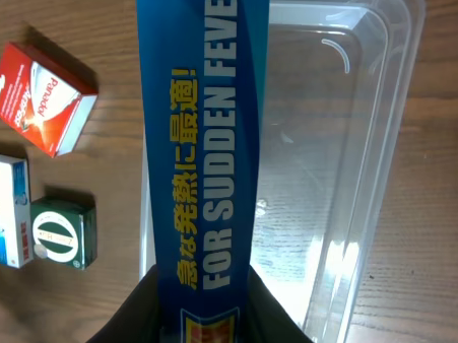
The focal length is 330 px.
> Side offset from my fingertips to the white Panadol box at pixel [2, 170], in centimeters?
20.3 centimeters to the left to line up with the white Panadol box at pixel [2, 170].
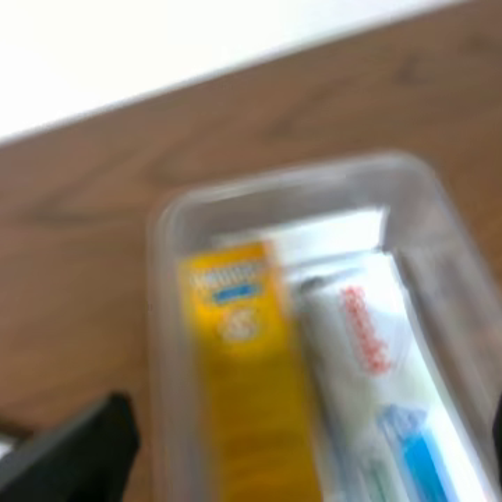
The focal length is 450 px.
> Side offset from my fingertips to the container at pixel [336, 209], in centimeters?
1.7 centimeters to the right to line up with the container at pixel [336, 209].
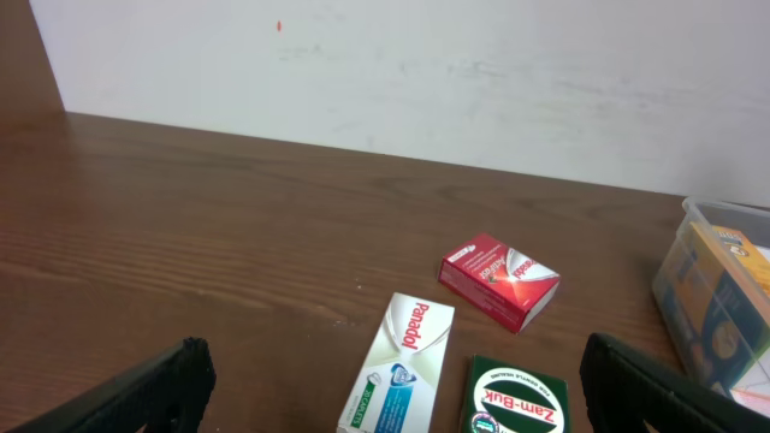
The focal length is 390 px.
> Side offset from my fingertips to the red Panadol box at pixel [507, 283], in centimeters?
10.3 centimeters to the right to line up with the red Panadol box at pixel [507, 283].
